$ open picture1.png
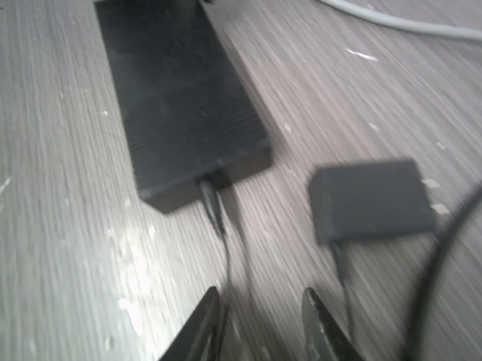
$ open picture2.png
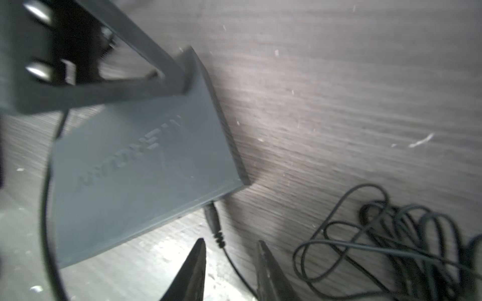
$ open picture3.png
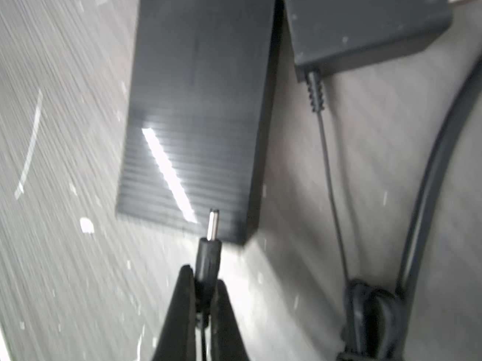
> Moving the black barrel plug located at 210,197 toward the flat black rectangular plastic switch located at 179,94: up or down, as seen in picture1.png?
up
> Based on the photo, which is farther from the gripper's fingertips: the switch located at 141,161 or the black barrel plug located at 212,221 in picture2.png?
the switch
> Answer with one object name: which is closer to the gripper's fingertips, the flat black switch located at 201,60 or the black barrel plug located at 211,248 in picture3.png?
the black barrel plug
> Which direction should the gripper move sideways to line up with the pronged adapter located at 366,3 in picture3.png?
right
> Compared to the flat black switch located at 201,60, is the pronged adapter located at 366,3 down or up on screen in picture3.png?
up
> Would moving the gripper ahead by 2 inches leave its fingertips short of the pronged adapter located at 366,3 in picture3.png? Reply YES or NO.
NO
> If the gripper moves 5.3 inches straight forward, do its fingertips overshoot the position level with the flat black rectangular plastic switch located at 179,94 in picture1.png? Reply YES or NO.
YES
